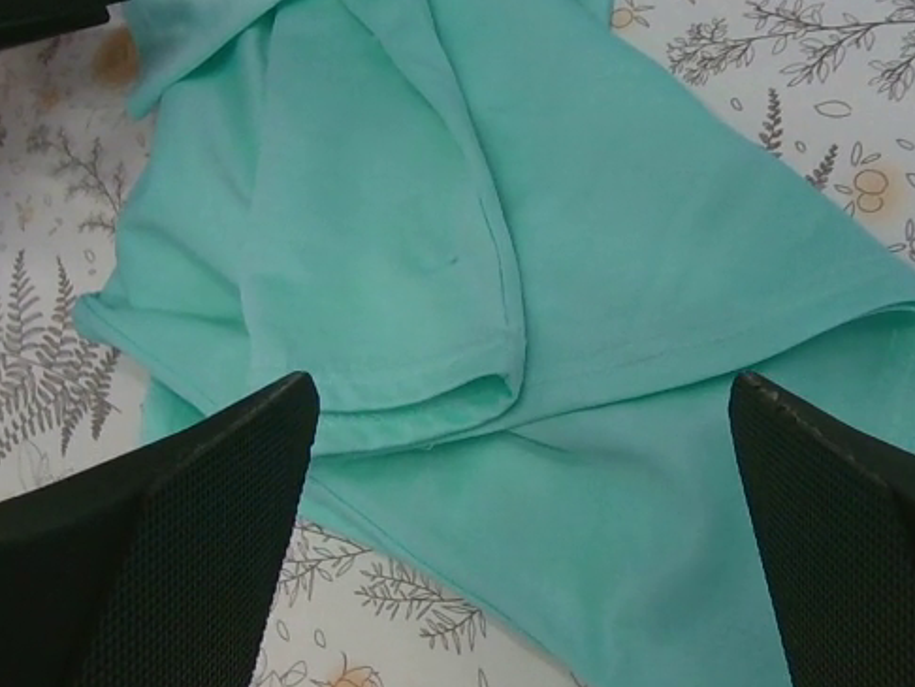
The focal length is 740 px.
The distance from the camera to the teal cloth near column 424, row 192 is 25.2 cm.
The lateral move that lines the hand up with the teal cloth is 3.4 cm left.
